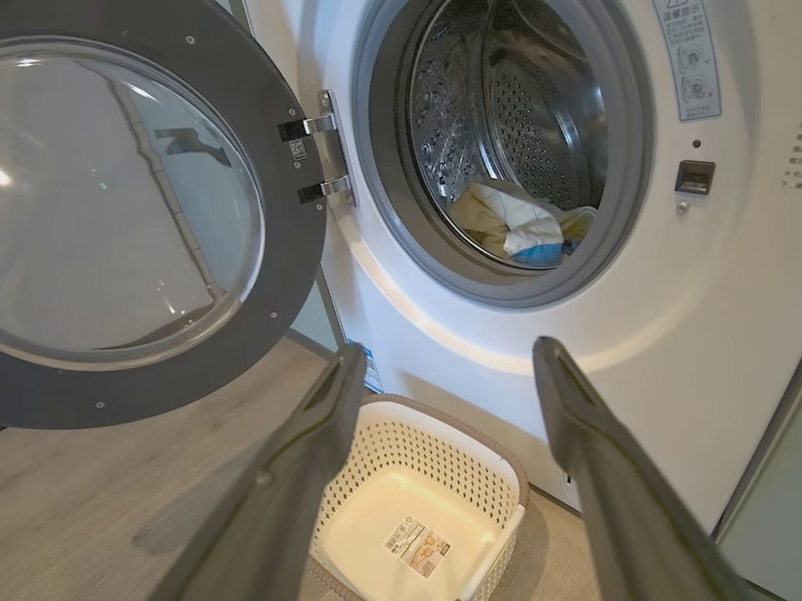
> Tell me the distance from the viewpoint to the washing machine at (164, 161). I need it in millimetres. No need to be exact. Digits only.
378
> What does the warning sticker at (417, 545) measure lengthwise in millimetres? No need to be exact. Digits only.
76
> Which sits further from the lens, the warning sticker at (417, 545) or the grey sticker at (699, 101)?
warning sticker
